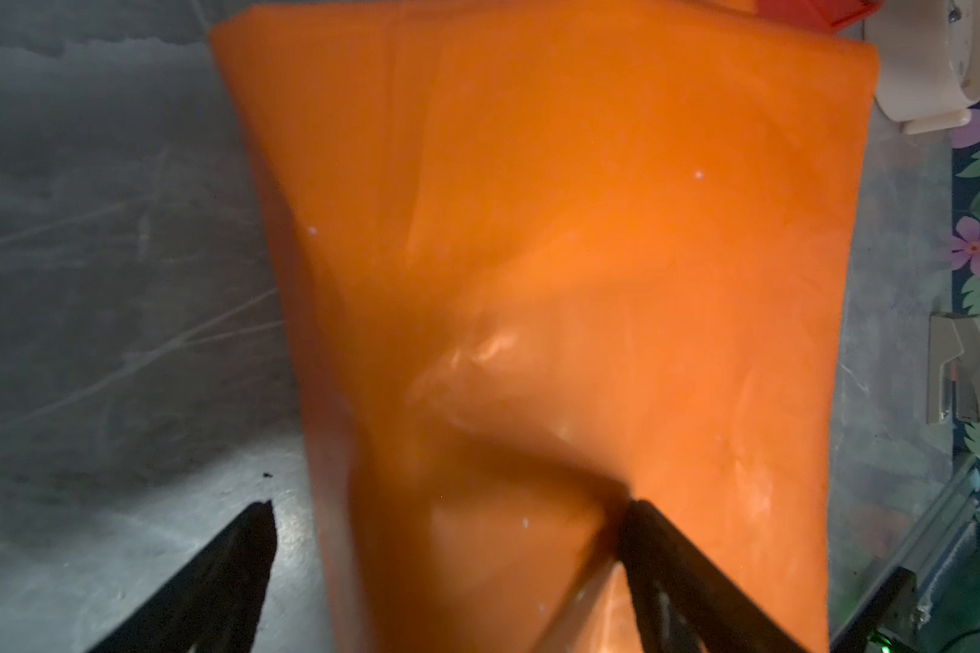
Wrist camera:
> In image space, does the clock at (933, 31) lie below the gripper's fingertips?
no
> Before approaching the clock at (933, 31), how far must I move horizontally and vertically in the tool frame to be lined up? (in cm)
right by 31.5, up by 11.1
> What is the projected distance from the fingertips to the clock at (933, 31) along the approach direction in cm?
24.1
